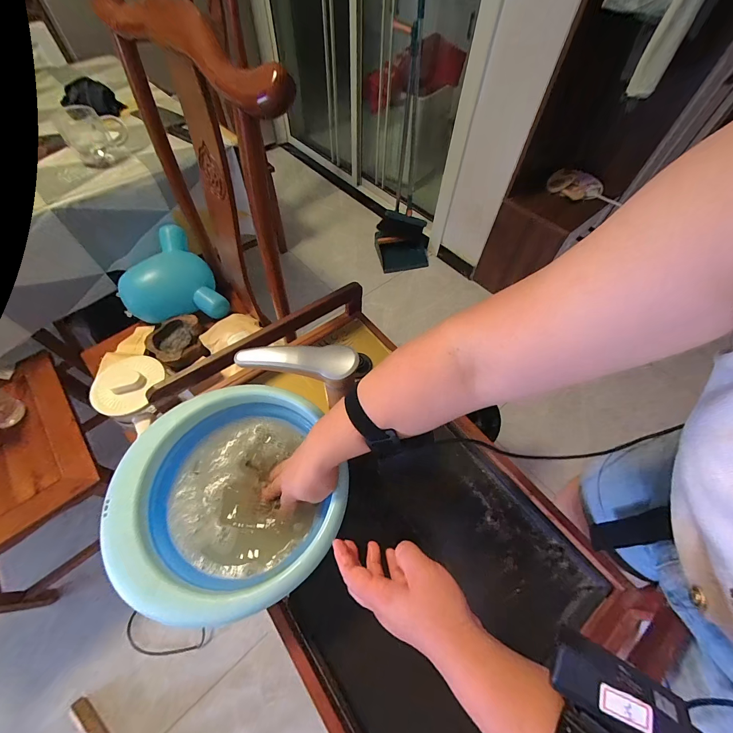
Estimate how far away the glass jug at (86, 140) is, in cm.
78.8
